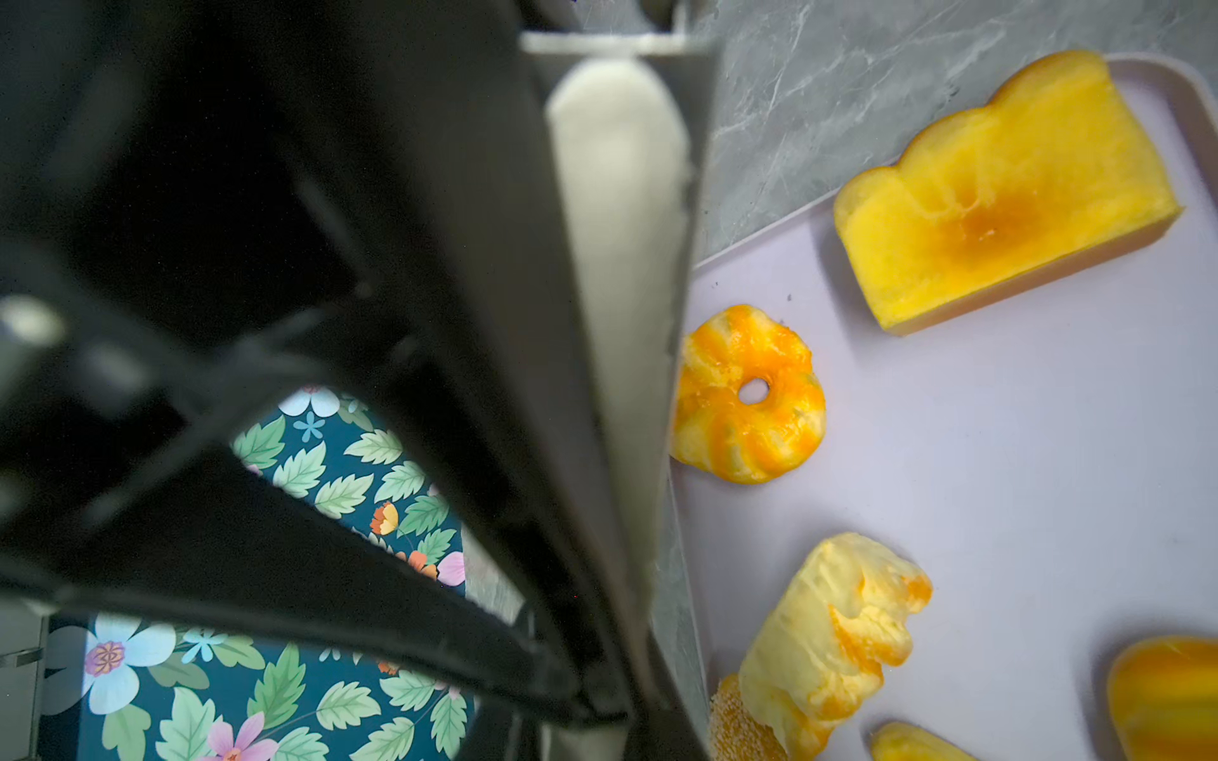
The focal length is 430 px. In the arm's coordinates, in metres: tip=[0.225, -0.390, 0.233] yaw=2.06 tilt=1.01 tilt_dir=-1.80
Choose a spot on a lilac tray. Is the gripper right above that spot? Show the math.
Lilac tray: pixel (1017, 453)
Spot straight below the gripper: (881, 518)
Error right in the picture ≈ 0.055 m
Error up in the picture ≈ 0.034 m
Picture right, in the arm's axes = (cos(yaw), sin(yaw)) = (cos(2.06), sin(2.06)) = (-0.470, 0.883)
Picture up, in the arm's axes = (-sin(yaw), cos(yaw)) = (-0.883, -0.470)
Move = error right × picture right + error up × picture up = 0.055 × (-0.470, 0.883) + 0.034 × (-0.883, -0.470) = (-0.056, 0.033) m
Target = tip + move = (0.225, -0.390) + (-0.056, 0.033) = (0.169, -0.357) m
Length of the move = √((-0.056)² + 0.033²) = 0.065 m
Lined up (within 0.02 m)? 0.065 ≥ 0.02, so no
